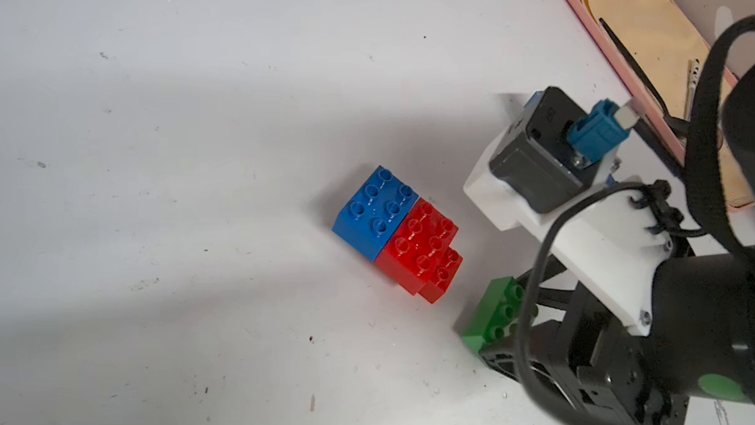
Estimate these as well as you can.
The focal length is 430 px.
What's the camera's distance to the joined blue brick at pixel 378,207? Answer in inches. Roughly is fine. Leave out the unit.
10
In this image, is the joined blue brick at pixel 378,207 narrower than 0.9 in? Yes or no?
No.
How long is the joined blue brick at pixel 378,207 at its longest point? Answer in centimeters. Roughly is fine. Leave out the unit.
5
